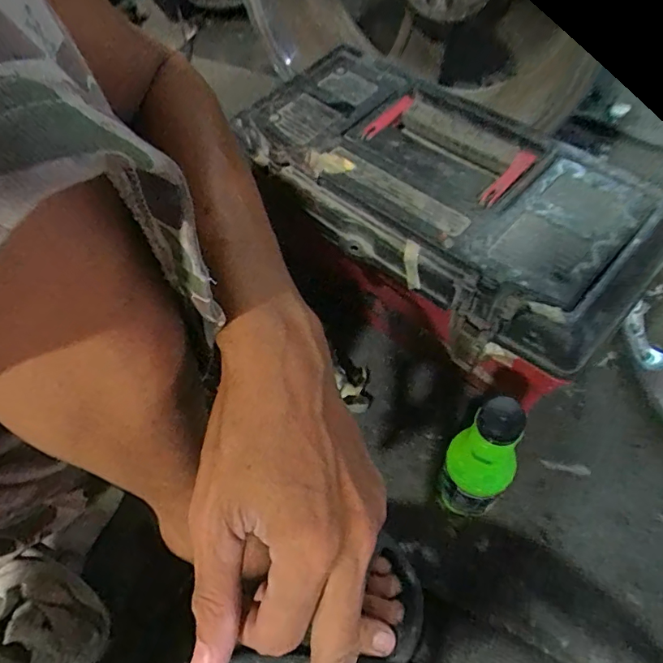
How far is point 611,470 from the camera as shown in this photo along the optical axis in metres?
0.470

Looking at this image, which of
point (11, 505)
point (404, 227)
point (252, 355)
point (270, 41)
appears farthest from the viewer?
point (270, 41)

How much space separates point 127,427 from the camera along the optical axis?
0.761 feet

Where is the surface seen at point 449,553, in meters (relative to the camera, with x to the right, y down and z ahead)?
(0.112, 0.211, 0.450)

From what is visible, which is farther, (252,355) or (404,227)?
(404,227)

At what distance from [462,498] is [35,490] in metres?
0.326

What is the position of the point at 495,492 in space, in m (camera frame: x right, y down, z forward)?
(0.132, 0.130, 0.383)

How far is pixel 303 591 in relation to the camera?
18.5 centimetres

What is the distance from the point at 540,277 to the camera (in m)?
0.350

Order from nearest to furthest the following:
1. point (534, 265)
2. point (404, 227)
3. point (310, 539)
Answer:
point (310, 539) < point (534, 265) < point (404, 227)

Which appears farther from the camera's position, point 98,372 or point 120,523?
point 120,523

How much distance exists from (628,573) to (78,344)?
0.487 metres

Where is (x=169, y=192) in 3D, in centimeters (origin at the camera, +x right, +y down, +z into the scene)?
(-3.9, -3.3, 11.6)

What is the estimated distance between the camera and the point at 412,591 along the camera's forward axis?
1.375 feet

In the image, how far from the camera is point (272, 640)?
0.647 ft

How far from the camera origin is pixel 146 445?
25.4cm

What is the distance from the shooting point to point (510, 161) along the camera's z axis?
0.421 m

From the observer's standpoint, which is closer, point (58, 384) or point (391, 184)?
point (58, 384)

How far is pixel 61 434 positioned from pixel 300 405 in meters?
0.111

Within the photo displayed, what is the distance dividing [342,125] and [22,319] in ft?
1.311

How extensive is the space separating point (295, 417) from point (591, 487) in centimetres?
39.4

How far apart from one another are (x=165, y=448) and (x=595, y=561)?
0.401m

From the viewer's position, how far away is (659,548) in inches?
17.01
